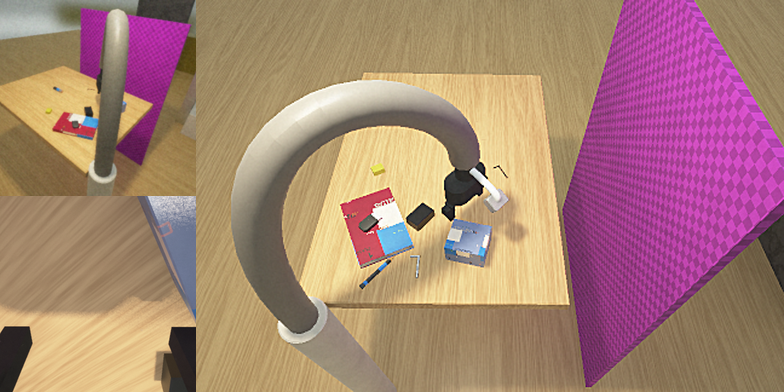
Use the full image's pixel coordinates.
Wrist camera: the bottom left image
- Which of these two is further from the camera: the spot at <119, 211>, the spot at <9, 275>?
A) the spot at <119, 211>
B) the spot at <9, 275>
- B
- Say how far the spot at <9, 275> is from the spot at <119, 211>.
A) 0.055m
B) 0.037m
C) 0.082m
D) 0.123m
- C
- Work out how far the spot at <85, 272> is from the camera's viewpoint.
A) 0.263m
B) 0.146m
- B
